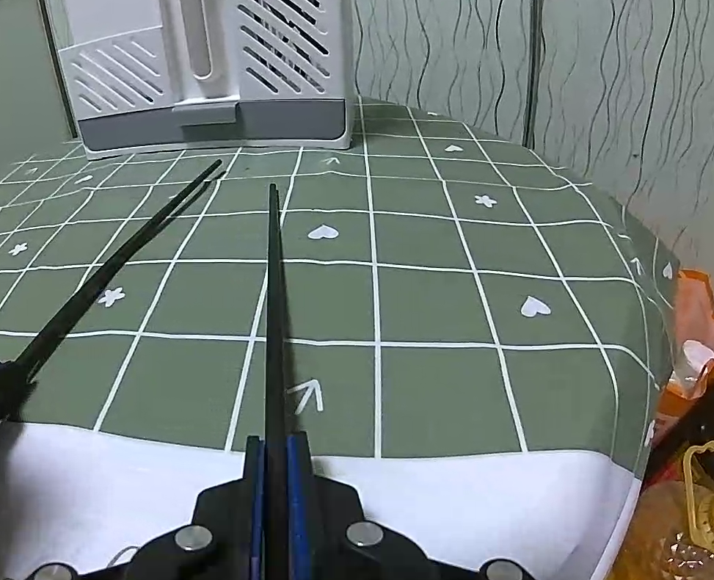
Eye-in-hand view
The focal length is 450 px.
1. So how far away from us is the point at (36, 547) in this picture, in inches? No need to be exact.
Roughly 4 in.
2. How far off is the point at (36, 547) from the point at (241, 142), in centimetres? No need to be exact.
Roughly 31 cm.
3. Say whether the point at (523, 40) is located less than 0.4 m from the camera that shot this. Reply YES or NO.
NO.
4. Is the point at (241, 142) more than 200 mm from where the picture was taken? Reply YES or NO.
YES.
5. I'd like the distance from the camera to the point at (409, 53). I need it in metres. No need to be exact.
Roughly 0.59 m.
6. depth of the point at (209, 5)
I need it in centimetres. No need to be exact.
Roughly 27 cm.
